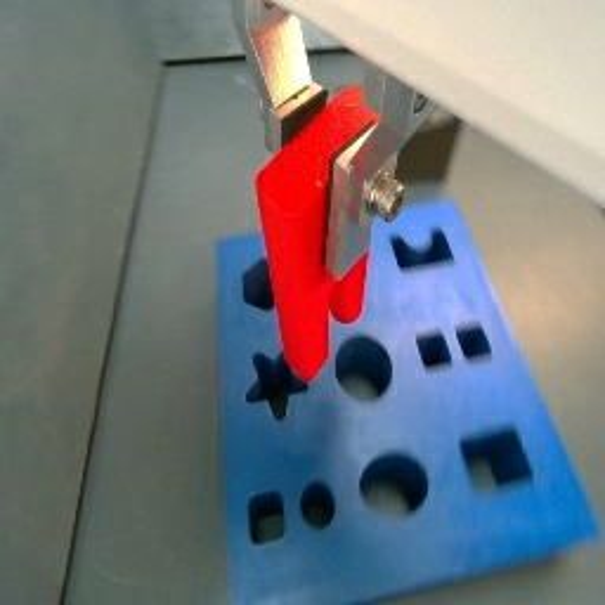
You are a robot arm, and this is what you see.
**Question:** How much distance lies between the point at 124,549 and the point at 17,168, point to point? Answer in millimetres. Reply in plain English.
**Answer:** Somewhere around 259 mm.

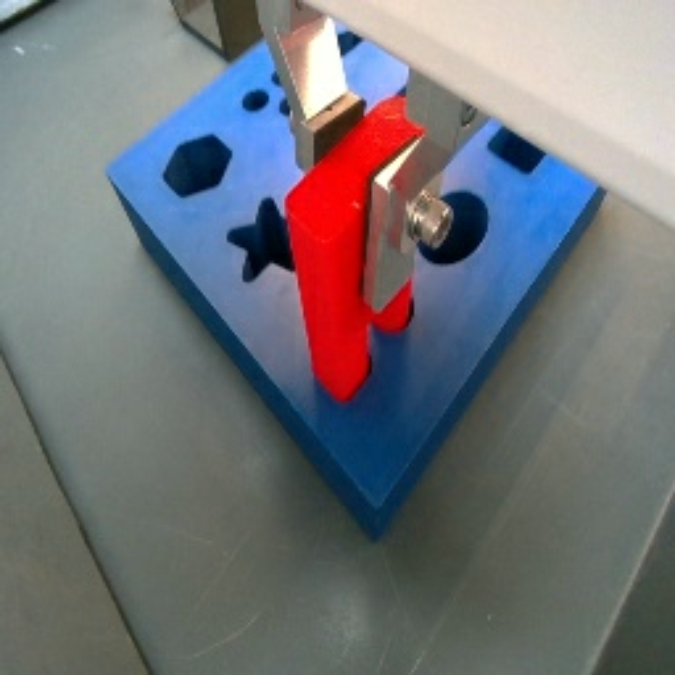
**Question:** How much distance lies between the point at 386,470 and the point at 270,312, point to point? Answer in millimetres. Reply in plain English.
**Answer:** Somewhere around 79 mm.

